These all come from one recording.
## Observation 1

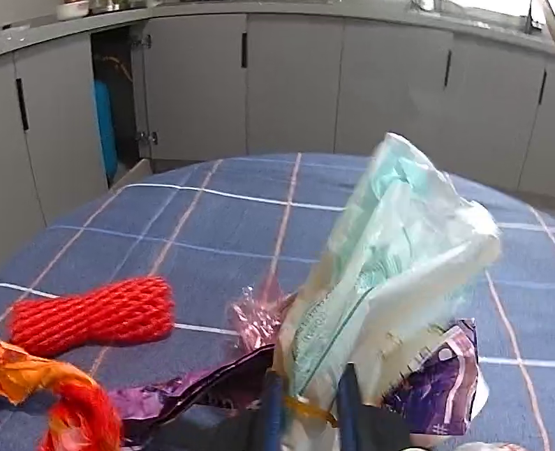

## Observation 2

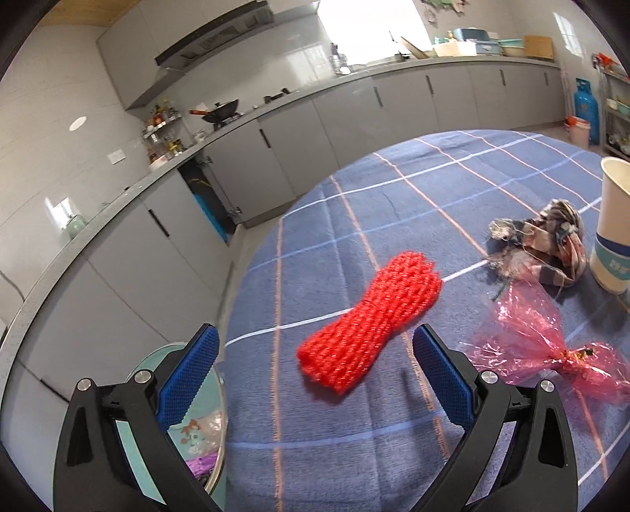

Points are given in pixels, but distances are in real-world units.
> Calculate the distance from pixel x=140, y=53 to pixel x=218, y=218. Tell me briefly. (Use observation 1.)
Straight-line distance, pixel x=140, y=53 to pixel x=218, y=218: 161.9 cm.
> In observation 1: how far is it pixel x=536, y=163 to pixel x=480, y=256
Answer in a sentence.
The real-world distance between pixel x=536, y=163 and pixel x=480, y=256 is approximately 194.1 cm.
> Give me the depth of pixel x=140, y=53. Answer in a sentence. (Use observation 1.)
Pixel x=140, y=53 lies at roughly 172.4 cm from the camera.
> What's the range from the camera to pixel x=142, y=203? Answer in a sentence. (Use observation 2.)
The range from the camera to pixel x=142, y=203 is 79.2 cm.
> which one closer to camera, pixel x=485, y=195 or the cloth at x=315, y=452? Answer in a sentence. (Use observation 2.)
Weighing pixel x=485, y=195 against the cloth at x=315, y=452 for camera distance, the nearer is the cloth at x=315, y=452.
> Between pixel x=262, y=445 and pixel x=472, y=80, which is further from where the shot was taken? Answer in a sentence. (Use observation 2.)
Comparing pixel x=472, y=80 with pixel x=262, y=445, the object at greater depth is pixel x=472, y=80.
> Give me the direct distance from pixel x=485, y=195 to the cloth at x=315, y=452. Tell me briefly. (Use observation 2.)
Straight-line distance, pixel x=485, y=195 to the cloth at x=315, y=452: 28.6 cm.
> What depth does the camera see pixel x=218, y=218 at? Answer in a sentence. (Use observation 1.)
In camera coordinates, pixel x=218, y=218 has a depth of 40.0 cm.
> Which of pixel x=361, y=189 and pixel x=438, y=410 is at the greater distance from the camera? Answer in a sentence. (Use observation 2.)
When pixel x=361, y=189 and pixel x=438, y=410 are compared by camera distance, the farther is pixel x=361, y=189.
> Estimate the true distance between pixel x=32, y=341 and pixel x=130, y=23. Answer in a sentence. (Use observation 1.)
The straight-line distance between pixel x=32, y=341 and pixel x=130, y=23 is 168.9 cm.
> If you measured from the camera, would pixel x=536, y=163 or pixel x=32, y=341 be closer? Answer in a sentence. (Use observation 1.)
Between pixel x=536, y=163 and pixel x=32, y=341, the one closer to the camera is pixel x=32, y=341.
